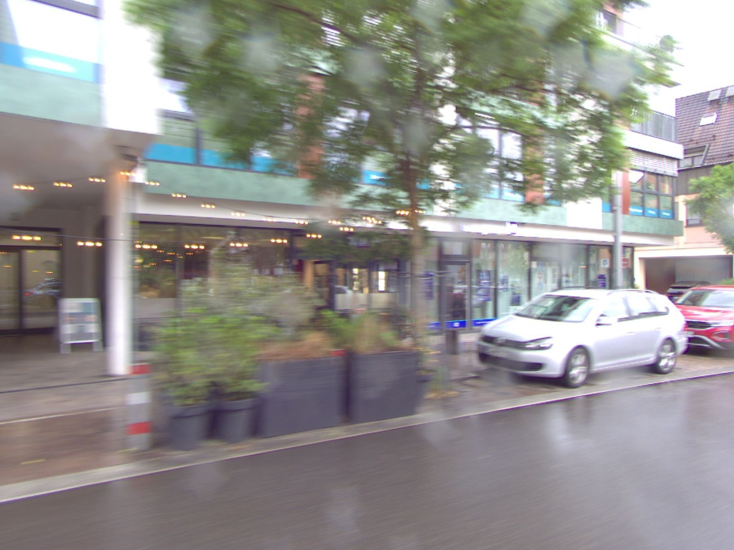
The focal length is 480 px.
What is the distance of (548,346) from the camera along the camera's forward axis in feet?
24.9

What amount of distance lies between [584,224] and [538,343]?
10872 millimetres

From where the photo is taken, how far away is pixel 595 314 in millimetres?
8101

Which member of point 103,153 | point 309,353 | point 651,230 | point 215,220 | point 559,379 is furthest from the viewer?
point 651,230

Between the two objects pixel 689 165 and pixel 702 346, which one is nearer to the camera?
pixel 702 346

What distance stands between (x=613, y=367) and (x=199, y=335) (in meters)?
7.63

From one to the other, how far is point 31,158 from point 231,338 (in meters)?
5.16

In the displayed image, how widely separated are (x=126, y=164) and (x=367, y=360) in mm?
5207

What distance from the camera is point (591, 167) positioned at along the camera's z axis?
25.8ft

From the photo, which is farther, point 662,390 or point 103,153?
point 662,390

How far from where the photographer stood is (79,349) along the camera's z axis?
9.39 metres

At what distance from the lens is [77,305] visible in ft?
31.7

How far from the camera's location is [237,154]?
6597 millimetres

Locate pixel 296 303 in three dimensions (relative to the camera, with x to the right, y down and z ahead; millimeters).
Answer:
(-847, 326, 5695)

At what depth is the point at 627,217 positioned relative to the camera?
18.1m

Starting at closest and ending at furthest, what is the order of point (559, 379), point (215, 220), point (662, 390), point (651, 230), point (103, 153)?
point (103, 153), point (559, 379), point (662, 390), point (215, 220), point (651, 230)

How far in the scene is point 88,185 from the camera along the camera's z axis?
31.3 ft

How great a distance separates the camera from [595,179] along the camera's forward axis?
7880 mm

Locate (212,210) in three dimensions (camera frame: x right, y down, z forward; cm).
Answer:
(-323, -130, 992)

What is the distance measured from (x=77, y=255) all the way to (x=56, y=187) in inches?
130

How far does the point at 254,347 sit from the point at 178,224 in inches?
278

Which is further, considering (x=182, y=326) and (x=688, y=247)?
(x=688, y=247)

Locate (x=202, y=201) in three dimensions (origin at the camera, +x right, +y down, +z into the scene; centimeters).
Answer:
(-340, -146, 979)
